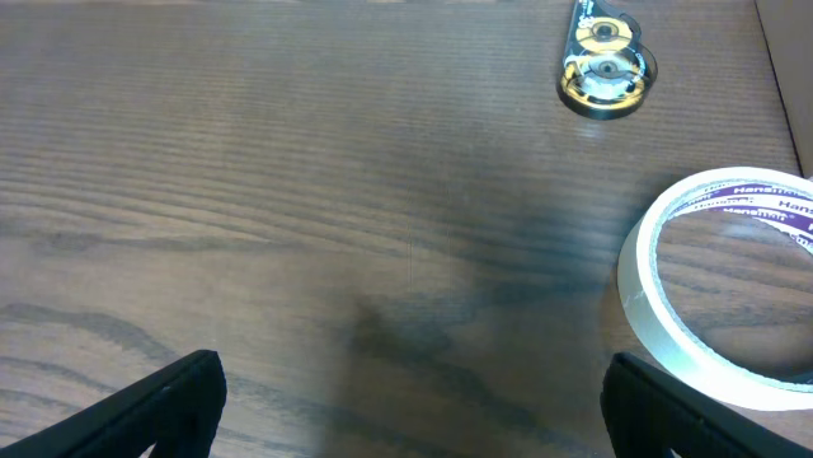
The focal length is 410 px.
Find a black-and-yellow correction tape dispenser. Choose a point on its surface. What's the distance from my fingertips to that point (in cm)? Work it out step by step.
Where the fingertips would meet: pixel (406, 375), depth ≈ 9.5 cm
Black-and-yellow correction tape dispenser: pixel (607, 62), depth ≈ 21.3 cm
Ahead = object depth − fingertip depth = 21.3 − 9.5 = 11.8 cm
Right of the fingertips ≈ 10.4 cm
Down from the fingertips ≈ -12.0 cm
Straight-line distance = √(ahead² + right² + down²) = √(11.8² + 10.4² + (-12.0)²) = 19.8 cm
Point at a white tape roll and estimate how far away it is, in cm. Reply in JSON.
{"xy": [766, 195], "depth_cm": 16.8}
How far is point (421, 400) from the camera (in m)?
0.167
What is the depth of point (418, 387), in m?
0.169
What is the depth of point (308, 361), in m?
0.180
